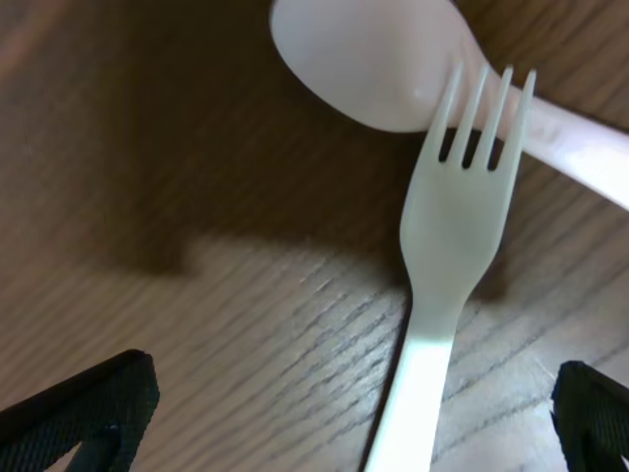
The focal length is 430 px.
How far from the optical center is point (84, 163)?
0.408ft

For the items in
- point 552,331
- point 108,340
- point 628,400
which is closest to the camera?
point 628,400

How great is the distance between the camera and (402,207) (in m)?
0.11

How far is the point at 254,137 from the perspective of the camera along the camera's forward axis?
11.4 cm

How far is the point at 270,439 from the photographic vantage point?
5.31 inches

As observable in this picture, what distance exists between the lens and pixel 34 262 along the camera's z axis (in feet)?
0.44

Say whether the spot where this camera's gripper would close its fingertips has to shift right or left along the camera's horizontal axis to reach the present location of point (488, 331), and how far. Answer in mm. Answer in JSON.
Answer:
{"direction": "right", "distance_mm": 40}

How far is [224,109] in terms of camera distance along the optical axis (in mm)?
114

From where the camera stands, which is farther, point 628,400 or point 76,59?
point 76,59

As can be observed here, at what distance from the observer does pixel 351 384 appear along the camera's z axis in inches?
4.95

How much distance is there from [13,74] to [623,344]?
0.18 m

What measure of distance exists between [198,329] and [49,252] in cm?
5.0

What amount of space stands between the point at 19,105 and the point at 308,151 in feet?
0.27

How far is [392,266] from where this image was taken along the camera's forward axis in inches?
4.55

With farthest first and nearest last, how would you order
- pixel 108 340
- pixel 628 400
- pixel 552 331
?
pixel 108 340
pixel 552 331
pixel 628 400

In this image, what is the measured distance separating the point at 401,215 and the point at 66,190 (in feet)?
0.31

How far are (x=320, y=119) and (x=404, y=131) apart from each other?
0.02m

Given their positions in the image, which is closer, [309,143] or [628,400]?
[628,400]

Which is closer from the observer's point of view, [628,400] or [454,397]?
[628,400]

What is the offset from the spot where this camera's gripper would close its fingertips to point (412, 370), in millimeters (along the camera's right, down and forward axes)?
(20, 4, 24)

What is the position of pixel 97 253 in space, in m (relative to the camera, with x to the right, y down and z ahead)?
(-0.063, 0.005, 0.130)

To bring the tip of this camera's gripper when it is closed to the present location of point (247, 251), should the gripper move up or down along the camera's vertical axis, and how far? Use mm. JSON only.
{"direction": "up", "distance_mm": 30}

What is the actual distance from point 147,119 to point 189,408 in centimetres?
8.8

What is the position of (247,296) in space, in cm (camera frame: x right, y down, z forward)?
(-1.9, 1.8, 12.5)

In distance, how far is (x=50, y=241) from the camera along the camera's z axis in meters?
0.13

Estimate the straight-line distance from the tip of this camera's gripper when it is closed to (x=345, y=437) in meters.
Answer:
0.04

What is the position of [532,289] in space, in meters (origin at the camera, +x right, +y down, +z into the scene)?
(0.059, 0.014, 0.110)
